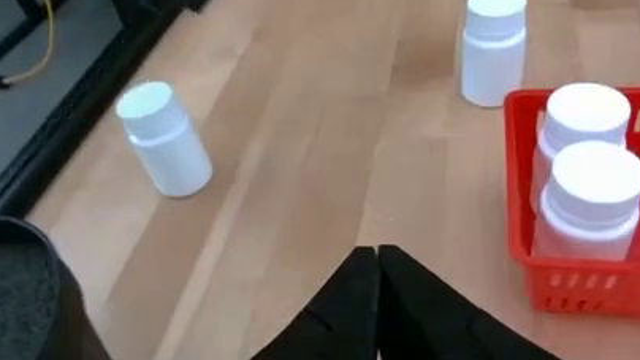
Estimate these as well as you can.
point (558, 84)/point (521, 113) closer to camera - Point (521, 113)
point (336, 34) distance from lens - 446 millimetres
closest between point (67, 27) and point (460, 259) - Point (460, 259)
